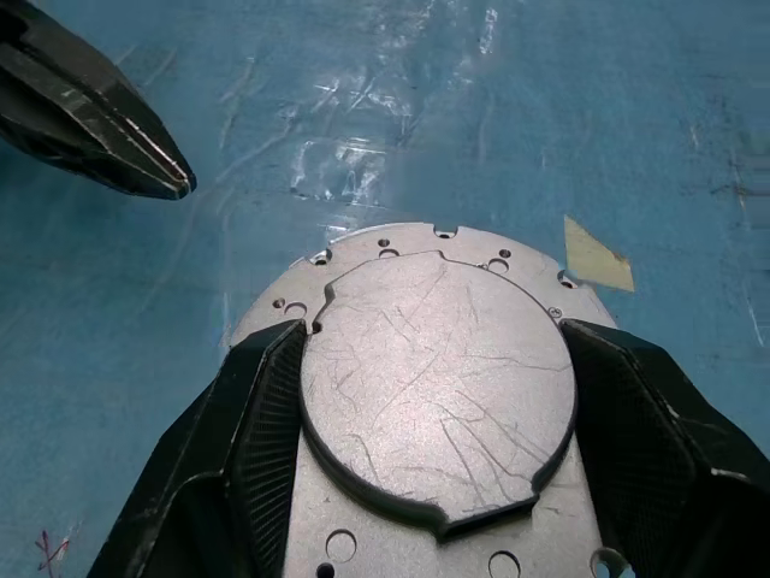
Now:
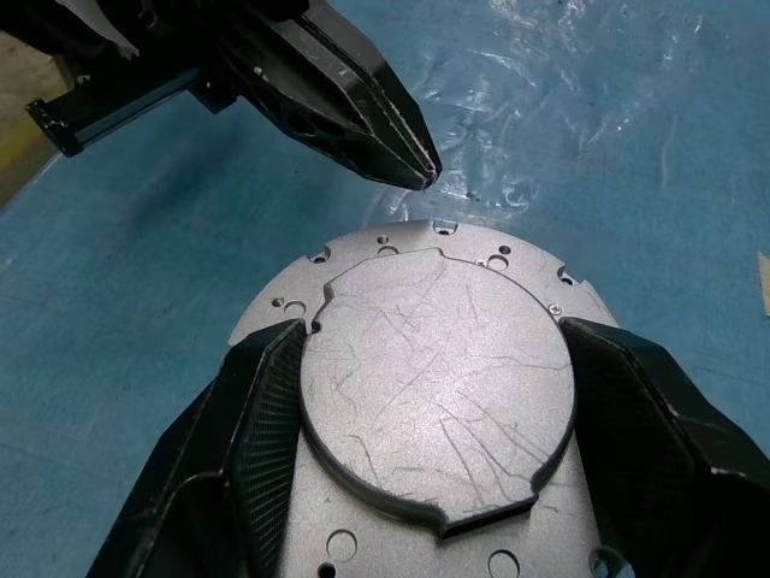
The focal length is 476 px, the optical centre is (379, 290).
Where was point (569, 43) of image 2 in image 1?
[392, 27]
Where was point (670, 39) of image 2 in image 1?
[490, 17]
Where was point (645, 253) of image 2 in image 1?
hidden
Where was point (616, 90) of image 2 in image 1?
[438, 73]
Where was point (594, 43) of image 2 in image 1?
[417, 27]
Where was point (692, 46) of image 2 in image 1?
[507, 25]
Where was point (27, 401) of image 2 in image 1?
out of view
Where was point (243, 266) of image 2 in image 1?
[47, 296]
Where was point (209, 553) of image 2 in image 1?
on the gripper
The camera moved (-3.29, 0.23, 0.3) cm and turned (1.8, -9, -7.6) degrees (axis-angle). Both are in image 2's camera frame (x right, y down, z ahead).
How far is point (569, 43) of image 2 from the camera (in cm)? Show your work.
Match in image 1: (392, 27)
Lens distortion: small
Corrected for the turn = (392, 27) rotated by (-1.8, 9, 7.6) degrees = (501, 50)
Shift in x = 501 - 569 = -68 px
Pixels from centre = 501 - 379 = 122 px
Depth = (focal length * move right - pixels from centre * move ahead) / shift = (476 * (-3.29) - 122 * 0.3) / (-68) = (-1566.04 - 36.6) / (-68) = -1602.64 / (-68) = 23.6 cm
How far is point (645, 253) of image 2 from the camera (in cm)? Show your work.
Match in image 1: hidden, so can't triangulate
Estimated depth: about 16.6 cm
